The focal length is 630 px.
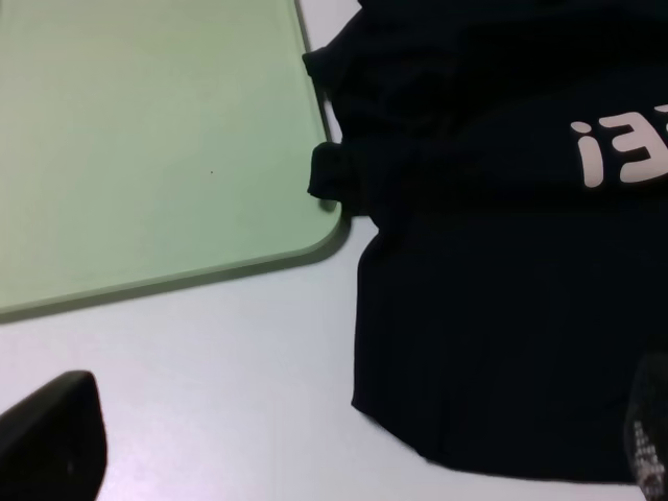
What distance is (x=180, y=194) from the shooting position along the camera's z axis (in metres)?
0.45

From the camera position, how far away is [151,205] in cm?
44.5

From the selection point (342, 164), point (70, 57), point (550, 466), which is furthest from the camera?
point (70, 57)

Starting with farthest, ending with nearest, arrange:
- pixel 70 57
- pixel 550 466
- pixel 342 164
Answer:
pixel 70 57 > pixel 342 164 > pixel 550 466

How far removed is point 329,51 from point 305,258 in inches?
6.53

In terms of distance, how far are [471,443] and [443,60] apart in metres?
0.26

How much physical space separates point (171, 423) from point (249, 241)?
0.12 m

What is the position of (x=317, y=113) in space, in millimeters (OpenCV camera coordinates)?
(-12, -100, 474)

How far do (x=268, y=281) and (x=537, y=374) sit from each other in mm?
172

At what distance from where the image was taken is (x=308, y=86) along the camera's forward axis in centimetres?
49.1

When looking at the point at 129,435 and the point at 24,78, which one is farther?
the point at 24,78

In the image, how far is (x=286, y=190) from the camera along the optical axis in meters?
0.44

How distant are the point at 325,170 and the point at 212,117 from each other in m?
0.12

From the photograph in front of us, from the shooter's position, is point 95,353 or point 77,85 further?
point 77,85

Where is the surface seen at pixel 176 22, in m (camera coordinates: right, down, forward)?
(-0.133, -0.190, 0.543)

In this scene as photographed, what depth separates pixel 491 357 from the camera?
14.62 inches

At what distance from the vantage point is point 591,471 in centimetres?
33.5

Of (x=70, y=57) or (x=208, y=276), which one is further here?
(x=70, y=57)

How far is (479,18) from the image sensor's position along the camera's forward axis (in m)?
0.44

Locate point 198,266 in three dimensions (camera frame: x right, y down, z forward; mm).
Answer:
(-88, 13, 414)

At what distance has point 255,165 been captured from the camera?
0.46 meters

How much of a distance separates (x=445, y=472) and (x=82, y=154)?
0.34 metres

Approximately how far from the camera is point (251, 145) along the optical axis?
467 mm
